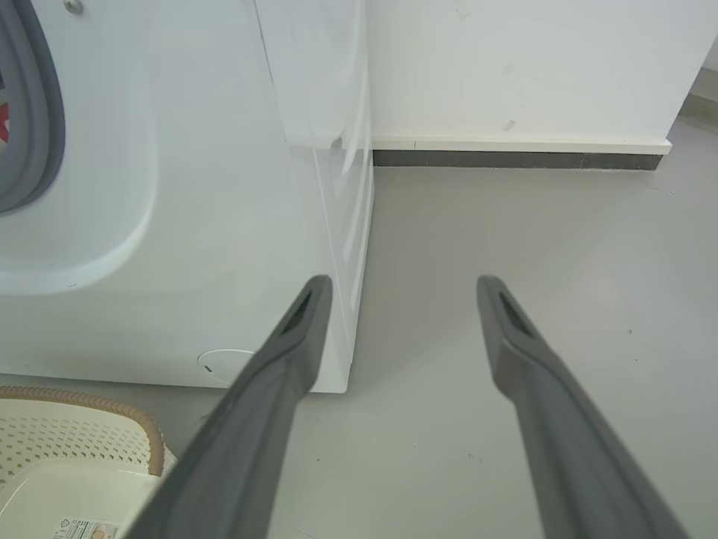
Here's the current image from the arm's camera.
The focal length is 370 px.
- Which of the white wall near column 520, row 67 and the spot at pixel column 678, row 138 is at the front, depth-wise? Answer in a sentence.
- Measured from the camera, the closer of the white wall near column 520, row 67 and the spot at pixel column 678, row 138 is the white wall near column 520, row 67.
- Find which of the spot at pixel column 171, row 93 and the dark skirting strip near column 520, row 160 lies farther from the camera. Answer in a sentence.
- Depth comparison of the spot at pixel column 171, row 93 and the dark skirting strip near column 520, row 160: the farther is the dark skirting strip near column 520, row 160.
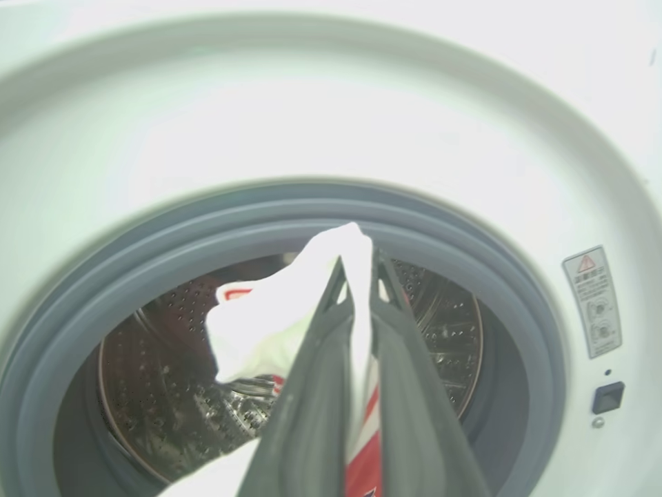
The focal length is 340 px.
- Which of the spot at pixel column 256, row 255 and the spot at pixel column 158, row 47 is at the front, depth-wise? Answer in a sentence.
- Measured from the camera, the closer of the spot at pixel column 256, row 255 and the spot at pixel column 158, row 47 is the spot at pixel column 158, row 47.
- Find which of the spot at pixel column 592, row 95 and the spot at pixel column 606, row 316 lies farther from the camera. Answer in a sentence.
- Depth comparison of the spot at pixel column 592, row 95 and the spot at pixel column 606, row 316: the farther is the spot at pixel column 606, row 316.
